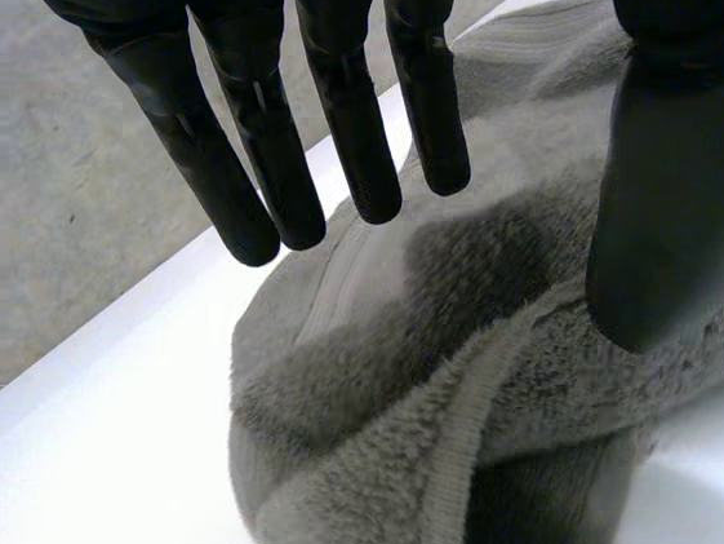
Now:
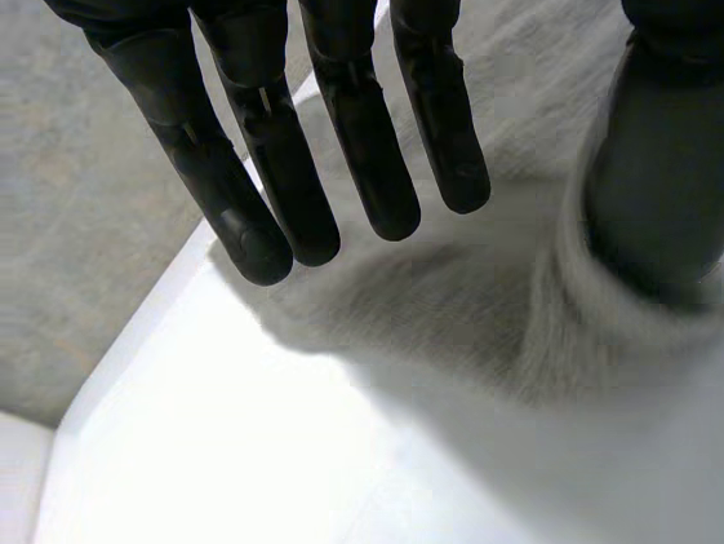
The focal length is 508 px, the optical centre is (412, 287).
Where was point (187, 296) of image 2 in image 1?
[44, 409]
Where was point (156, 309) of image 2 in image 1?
[8, 409]
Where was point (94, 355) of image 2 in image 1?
out of view
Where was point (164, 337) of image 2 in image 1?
[0, 453]
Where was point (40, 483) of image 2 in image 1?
out of view
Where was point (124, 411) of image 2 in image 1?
out of view
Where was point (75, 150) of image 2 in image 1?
out of view
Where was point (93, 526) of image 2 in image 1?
out of view
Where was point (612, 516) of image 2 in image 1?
out of view
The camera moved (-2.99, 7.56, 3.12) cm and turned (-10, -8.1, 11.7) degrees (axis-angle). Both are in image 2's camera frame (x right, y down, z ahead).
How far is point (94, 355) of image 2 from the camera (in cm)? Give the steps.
Same point in image 1: out of view, so can't triangulate
Depth ≈ 59.2 cm
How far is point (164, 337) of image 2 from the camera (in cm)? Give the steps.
Same point in image 1: (0, 453)
Lens distortion: small
Without the rotation = (0, 453) rotated by (10, 8.1, -11.7) degrees = (150, 411)
Shift in y = 411 − 337 = 74 px
Pixels from centre = 411 − 287 = 124 px
Depth = (focal length × move down − pixels from centre × move ahead) / shift = (508 × 7.56 − 124 × 3.12) / 74 = (3840.48 − 386.88) / 74 = 3453.6 / 74 = 46.7 cm
